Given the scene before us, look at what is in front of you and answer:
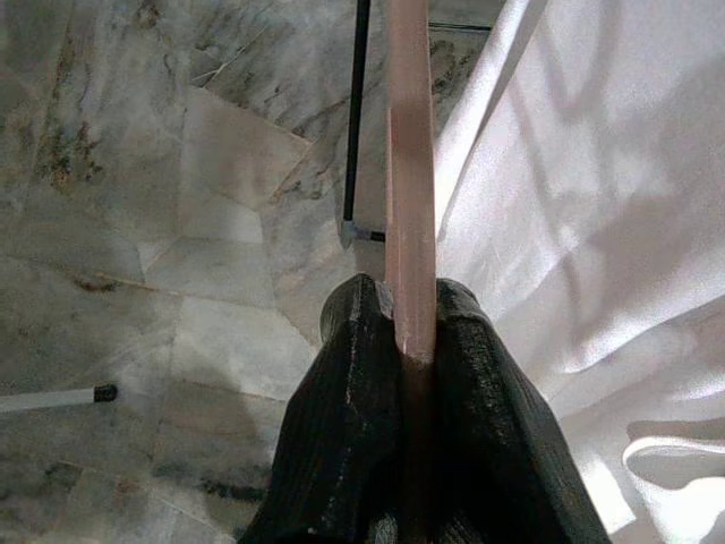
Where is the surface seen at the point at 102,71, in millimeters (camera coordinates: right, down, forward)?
(-592, -447, 1048)

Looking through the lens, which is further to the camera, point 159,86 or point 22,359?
point 159,86

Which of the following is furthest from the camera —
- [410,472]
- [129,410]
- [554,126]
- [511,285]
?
[129,410]

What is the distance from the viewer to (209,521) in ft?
2.274

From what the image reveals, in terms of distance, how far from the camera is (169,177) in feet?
3.076

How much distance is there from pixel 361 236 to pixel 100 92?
26.91 inches

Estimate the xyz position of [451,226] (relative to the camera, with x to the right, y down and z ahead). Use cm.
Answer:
(6.8, -3.3, 35.7)

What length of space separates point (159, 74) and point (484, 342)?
119.0 cm

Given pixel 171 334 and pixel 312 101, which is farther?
pixel 312 101

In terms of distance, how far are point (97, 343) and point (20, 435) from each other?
0.559 feet

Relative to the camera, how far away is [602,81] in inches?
9.33

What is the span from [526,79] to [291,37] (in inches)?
39.29

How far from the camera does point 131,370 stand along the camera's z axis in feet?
2.556

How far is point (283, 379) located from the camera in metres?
0.779

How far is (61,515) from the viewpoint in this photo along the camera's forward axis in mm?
692

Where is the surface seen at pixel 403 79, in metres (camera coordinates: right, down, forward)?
(0.007, -0.033, 0.080)

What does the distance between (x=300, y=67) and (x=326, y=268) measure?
0.524 m

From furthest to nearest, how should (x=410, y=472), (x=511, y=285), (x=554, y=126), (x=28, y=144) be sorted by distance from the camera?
1. (x=28, y=144)
2. (x=511, y=285)
3. (x=554, y=126)
4. (x=410, y=472)

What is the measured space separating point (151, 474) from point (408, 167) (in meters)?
0.796

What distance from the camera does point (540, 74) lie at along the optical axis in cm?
26.4

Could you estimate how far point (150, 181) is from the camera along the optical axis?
93.2 cm

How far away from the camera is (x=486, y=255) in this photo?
0.350 m

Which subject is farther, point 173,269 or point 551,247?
point 173,269
